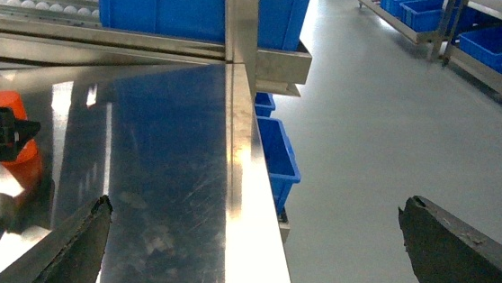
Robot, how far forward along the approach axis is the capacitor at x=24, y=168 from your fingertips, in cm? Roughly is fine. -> 28cm.
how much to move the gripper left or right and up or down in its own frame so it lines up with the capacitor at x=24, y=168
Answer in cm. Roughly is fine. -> Move the gripper 26cm to the left and 20cm down.
